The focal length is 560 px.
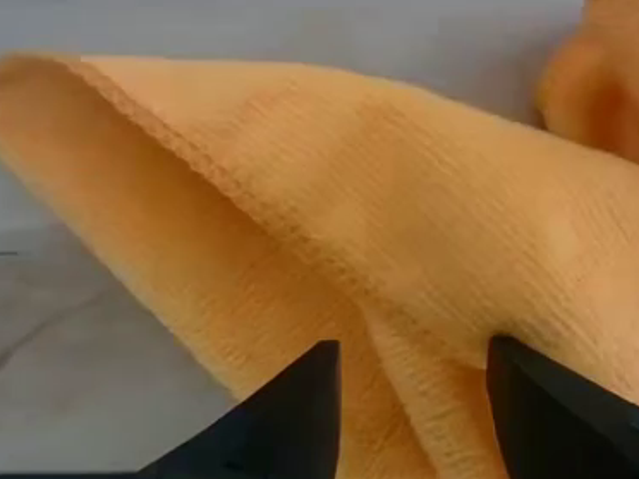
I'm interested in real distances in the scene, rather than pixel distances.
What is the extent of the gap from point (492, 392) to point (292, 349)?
4.4 cm

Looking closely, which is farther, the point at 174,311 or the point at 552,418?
the point at 174,311

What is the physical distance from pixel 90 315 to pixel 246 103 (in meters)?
0.061

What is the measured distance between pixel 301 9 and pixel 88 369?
0.100 m

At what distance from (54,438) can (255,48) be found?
10.2 cm

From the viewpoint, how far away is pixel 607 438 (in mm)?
61

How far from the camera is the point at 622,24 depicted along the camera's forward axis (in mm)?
109

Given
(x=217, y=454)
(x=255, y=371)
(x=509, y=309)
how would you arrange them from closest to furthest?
(x=217, y=454), (x=509, y=309), (x=255, y=371)

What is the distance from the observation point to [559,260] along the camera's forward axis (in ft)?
0.321

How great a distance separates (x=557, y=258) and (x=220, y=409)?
0.275 feet

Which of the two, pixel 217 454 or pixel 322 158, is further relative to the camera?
pixel 322 158

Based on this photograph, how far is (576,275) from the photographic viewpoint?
98mm

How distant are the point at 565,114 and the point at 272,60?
7.6 cm

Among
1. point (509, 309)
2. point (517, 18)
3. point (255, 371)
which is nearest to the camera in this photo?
point (509, 309)

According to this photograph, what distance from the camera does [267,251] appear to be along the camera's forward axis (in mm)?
122

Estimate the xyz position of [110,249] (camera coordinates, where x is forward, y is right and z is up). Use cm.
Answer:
(12.2, -4.4, -0.2)

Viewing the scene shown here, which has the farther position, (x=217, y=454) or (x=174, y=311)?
(x=174, y=311)

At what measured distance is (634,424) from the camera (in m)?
0.065

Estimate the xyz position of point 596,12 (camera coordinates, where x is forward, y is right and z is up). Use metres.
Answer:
(0.112, 0.057, 0.047)

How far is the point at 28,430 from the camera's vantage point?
12.7cm

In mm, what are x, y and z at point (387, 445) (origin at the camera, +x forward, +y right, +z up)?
(118, 15, -45)

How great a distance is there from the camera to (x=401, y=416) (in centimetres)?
11.8

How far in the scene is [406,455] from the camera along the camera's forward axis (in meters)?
0.117
